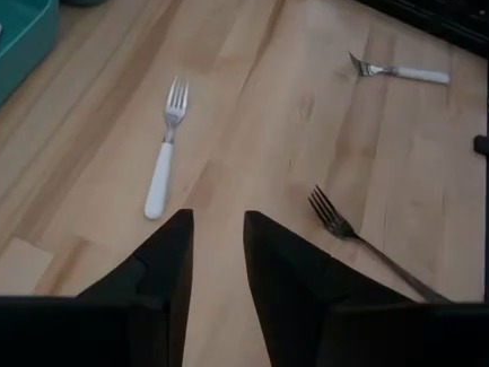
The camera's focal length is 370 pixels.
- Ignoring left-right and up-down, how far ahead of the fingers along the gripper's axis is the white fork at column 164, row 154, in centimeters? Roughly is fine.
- 28 centimeters
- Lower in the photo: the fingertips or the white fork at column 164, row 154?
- the fingertips
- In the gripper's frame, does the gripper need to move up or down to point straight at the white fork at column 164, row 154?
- down
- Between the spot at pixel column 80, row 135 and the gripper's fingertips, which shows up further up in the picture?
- the spot at pixel column 80, row 135
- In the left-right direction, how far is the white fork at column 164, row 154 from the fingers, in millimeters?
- left: 40 millimeters
